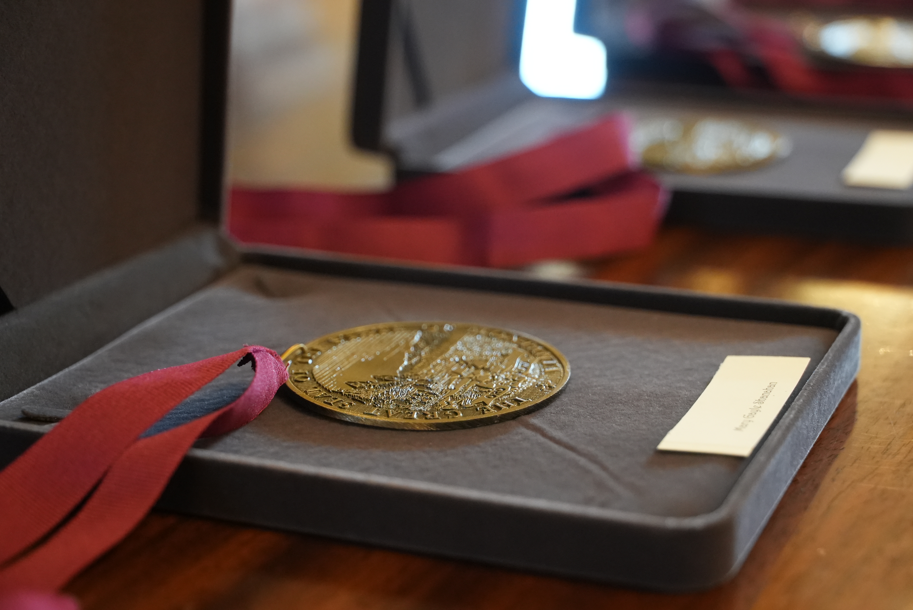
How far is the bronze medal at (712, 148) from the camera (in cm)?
68.8
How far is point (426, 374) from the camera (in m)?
0.454
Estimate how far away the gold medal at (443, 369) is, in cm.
45.5
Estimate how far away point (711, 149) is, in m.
0.686
